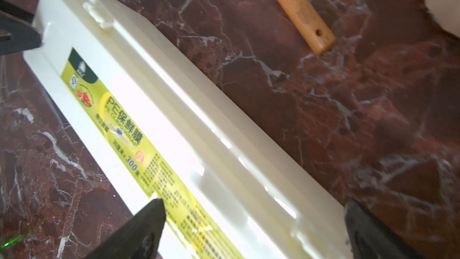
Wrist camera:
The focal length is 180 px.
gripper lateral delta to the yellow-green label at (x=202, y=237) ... Left by 0.032 m
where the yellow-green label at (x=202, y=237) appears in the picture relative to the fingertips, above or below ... Below
